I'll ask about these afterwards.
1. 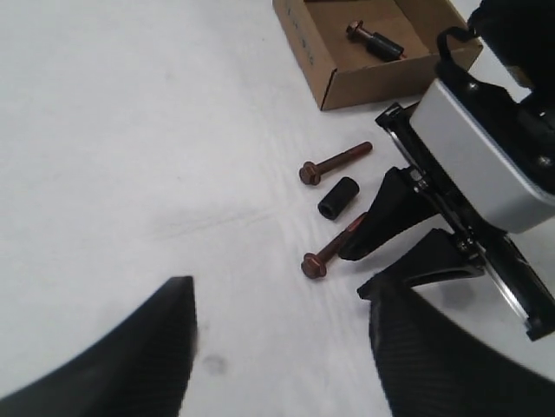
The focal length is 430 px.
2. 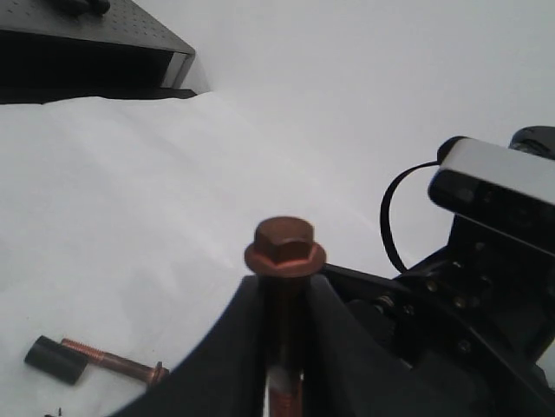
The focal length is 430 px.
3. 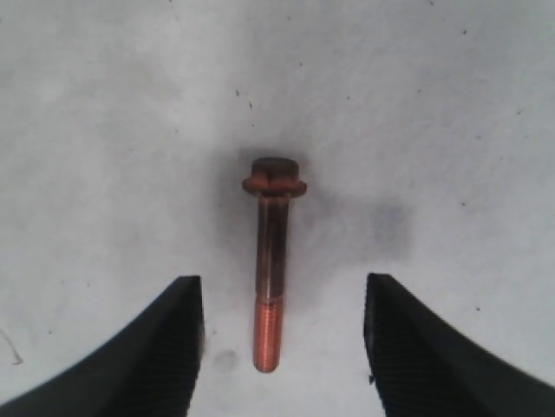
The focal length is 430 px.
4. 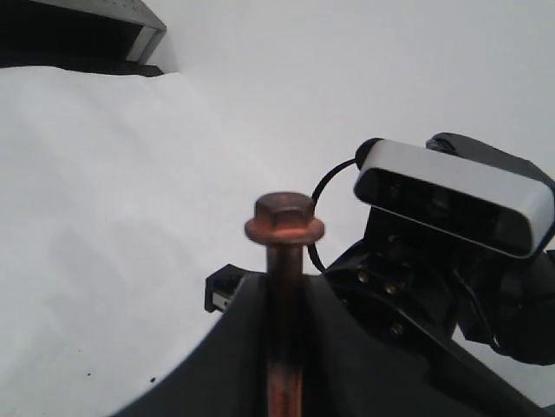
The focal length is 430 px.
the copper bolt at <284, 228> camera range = 11 cm
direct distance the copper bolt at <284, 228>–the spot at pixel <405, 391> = 5 cm
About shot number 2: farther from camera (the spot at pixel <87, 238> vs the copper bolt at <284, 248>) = the spot at pixel <87, 238>
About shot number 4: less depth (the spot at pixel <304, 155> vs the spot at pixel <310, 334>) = the spot at pixel <310, 334>
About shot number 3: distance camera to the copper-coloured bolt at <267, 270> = 15 cm
